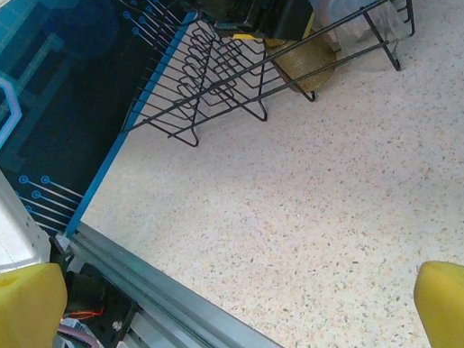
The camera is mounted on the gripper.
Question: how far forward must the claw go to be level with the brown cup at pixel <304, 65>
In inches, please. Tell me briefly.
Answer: Estimated 13.7 inches.

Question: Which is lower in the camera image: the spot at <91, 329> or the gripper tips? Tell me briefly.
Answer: In the camera image, the spot at <91, 329> appears lower than the gripper tips.

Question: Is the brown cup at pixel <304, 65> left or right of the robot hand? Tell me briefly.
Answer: Should be right.

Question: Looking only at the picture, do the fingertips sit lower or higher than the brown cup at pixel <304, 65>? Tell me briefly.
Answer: In the picture, the fingertips appear lower than the brown cup at pixel <304, 65>.

